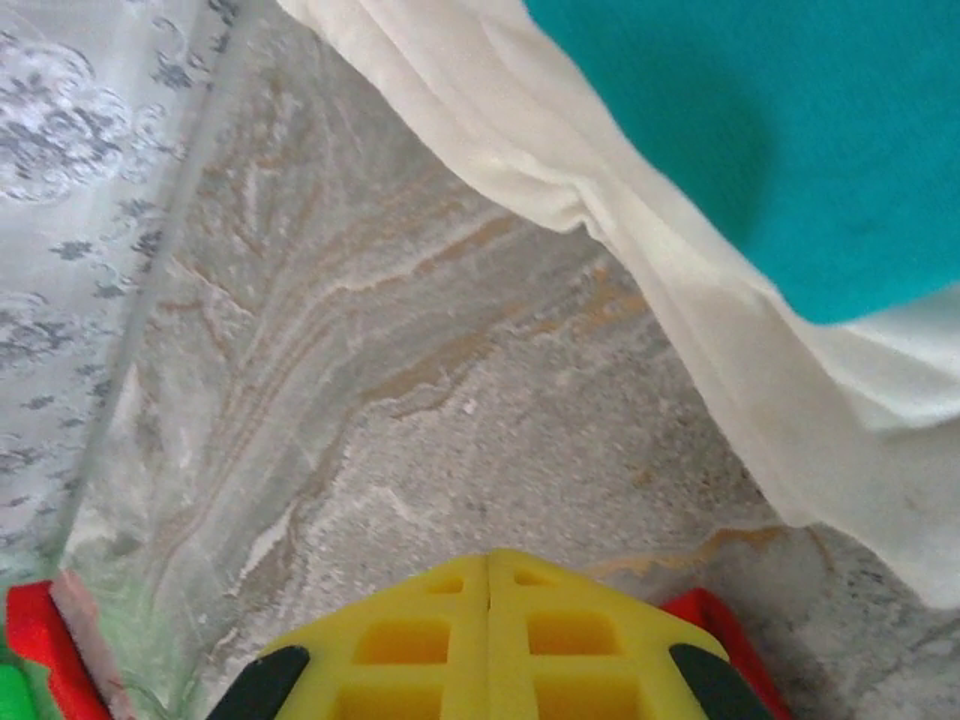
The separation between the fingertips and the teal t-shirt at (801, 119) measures 7.7 centimetres.
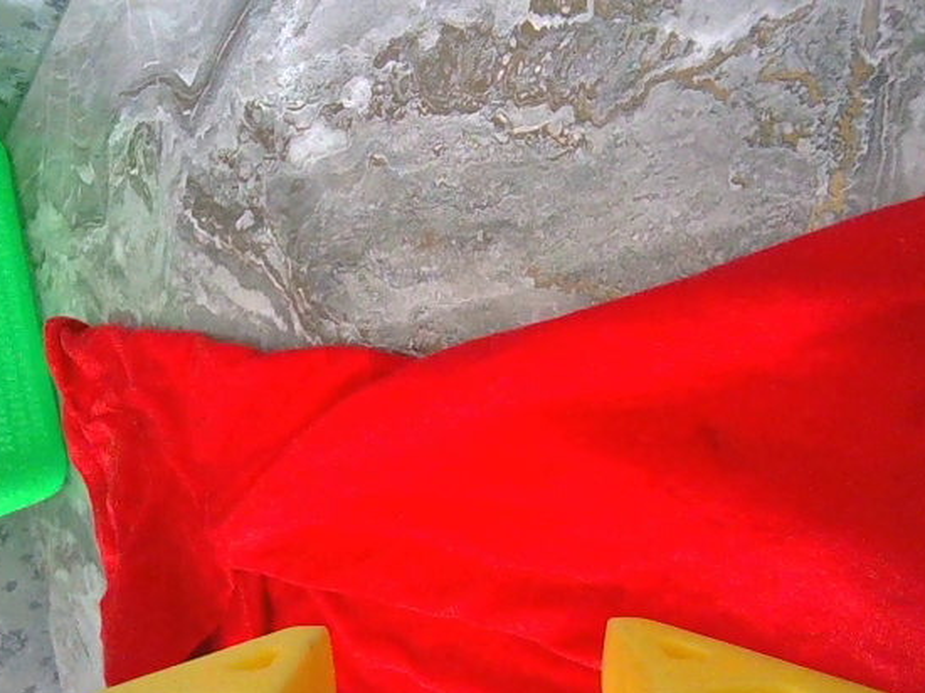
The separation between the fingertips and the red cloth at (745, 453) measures 9.1 centimetres.
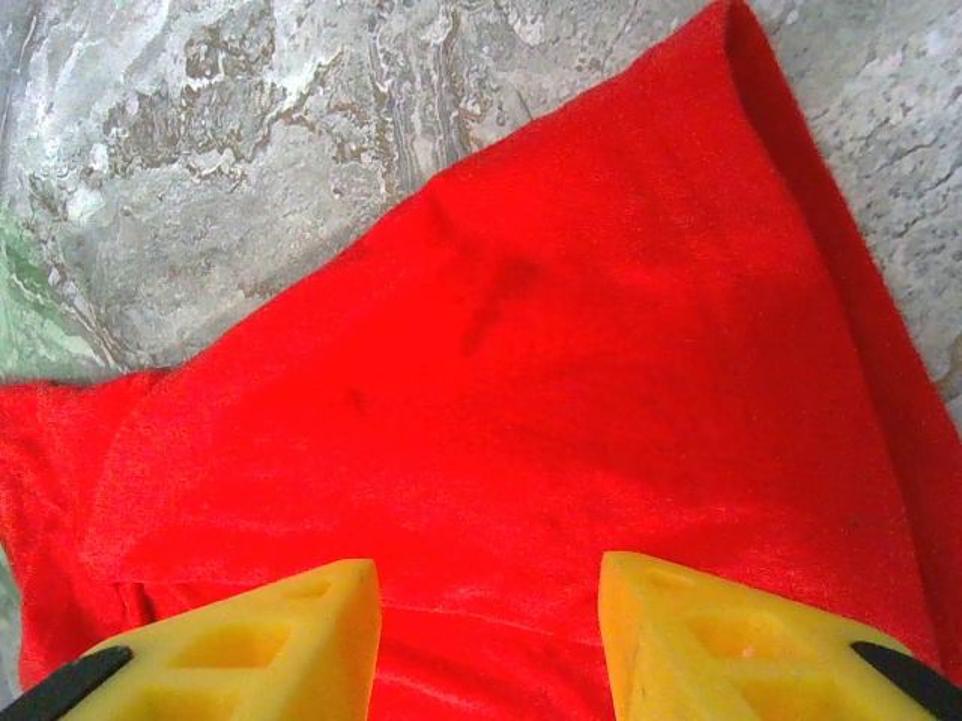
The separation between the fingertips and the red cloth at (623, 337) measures 5.8 centimetres.
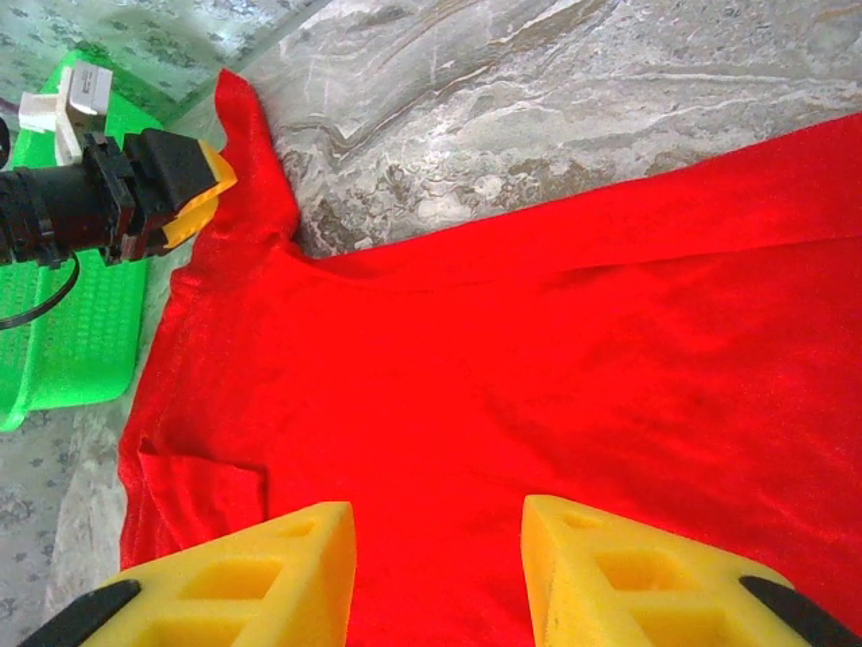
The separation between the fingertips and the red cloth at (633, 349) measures 13.4 centimetres.
